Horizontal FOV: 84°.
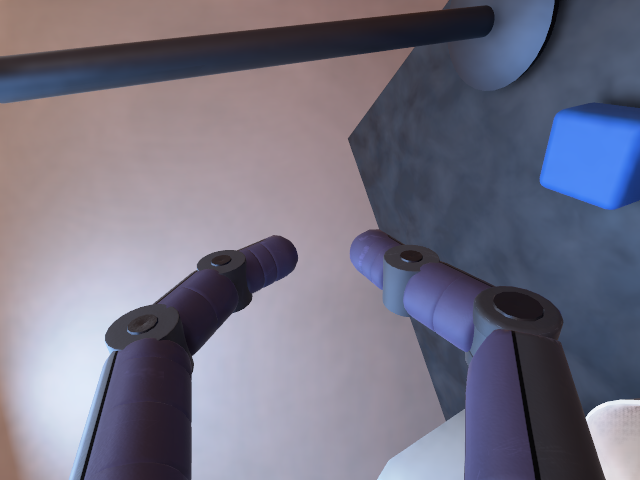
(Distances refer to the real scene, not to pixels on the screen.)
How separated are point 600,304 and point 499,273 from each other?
0.289 feet

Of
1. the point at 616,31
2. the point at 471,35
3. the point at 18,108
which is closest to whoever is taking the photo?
the point at 616,31

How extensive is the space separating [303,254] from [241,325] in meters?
0.20

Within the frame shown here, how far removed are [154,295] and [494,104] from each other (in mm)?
681

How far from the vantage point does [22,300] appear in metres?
0.66

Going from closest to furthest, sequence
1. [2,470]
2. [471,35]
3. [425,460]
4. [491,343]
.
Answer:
1. [491,343]
2. [471,35]
3. [425,460]
4. [2,470]

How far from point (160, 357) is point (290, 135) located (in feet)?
2.70

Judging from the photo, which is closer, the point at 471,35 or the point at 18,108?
the point at 471,35

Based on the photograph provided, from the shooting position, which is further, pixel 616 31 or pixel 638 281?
pixel 638 281

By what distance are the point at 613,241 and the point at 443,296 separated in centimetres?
20.9

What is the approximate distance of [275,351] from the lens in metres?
0.76

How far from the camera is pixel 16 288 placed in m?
0.66

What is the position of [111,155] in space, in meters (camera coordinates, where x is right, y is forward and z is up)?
(-0.438, 0.743, 0.178)

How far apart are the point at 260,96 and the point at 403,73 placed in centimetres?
55.0

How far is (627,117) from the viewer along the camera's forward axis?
182 millimetres

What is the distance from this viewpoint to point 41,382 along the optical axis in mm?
645

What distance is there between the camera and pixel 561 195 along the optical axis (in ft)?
0.84

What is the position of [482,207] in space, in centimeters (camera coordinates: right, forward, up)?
(15.2, 32.9, 3.0)

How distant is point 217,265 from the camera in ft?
0.38

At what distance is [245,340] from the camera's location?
0.75 m

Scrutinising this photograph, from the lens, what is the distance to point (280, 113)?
0.86m

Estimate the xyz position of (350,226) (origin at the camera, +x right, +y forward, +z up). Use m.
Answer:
(0.074, 0.852, 0.033)

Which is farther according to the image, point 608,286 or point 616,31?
point 608,286
